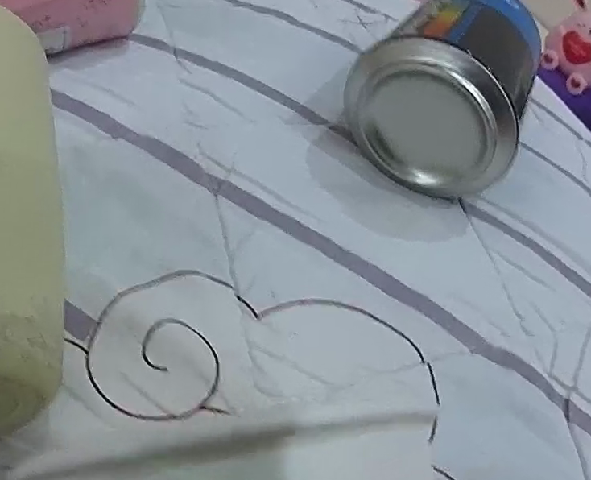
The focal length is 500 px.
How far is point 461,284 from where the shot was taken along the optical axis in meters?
0.164

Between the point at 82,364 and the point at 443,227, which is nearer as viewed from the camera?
the point at 82,364

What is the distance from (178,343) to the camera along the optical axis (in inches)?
5.07

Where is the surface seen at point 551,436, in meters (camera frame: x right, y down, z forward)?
(0.084, 0.057, 0.135)

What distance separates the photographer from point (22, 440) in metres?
0.102

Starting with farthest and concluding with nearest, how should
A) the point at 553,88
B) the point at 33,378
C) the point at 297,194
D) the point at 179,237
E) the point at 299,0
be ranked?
the point at 553,88
the point at 299,0
the point at 297,194
the point at 179,237
the point at 33,378

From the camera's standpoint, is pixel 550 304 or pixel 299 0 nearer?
pixel 550 304

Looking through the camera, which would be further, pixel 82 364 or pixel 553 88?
pixel 553 88

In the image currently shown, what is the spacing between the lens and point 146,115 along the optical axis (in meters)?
0.185

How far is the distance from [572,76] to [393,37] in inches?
26.12

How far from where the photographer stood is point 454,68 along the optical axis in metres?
0.152

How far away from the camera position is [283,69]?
0.731 ft

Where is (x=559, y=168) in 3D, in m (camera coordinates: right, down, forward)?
(0.135, -0.043, 0.229)

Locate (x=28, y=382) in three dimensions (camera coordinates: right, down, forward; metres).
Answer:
(-0.052, 0.026, 0.083)

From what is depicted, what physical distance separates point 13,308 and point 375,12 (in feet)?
0.925

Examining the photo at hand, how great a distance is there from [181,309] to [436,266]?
87 mm

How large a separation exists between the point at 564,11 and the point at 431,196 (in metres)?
1.281

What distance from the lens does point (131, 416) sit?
0.371 feet

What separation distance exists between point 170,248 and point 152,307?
0.021 m

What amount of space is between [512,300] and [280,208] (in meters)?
0.088

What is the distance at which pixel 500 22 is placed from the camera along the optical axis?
0.180m

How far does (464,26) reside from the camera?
0.163 meters

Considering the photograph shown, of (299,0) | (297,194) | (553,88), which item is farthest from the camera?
(553,88)
